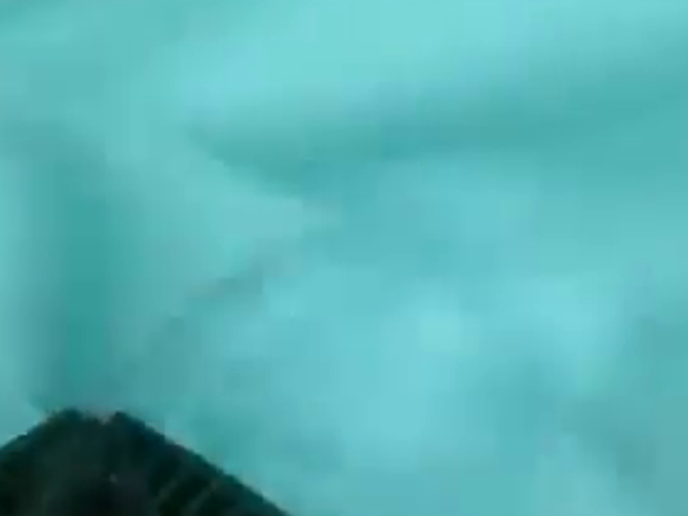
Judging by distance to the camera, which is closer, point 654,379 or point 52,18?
point 52,18

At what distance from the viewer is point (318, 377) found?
12.3cm

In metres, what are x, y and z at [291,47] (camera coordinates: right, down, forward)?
(-0.005, -0.020, 0.108)

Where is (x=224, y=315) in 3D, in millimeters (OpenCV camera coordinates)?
(-13, 6, 119)

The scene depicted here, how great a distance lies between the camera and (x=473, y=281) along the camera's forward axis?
0.122 m

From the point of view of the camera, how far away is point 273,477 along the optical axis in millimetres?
127

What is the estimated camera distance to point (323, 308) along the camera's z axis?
121mm

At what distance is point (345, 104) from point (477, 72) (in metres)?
0.013

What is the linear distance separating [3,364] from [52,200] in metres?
0.020

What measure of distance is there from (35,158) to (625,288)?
6.3cm

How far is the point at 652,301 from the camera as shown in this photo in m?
0.125

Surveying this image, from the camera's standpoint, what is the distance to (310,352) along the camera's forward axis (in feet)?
0.401

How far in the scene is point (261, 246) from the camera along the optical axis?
4.59 inches

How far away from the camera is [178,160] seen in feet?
0.366

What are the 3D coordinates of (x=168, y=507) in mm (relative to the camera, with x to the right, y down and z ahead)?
(-18, 25, 112)

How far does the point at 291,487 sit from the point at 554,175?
45 millimetres

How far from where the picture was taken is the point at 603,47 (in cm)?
11.2
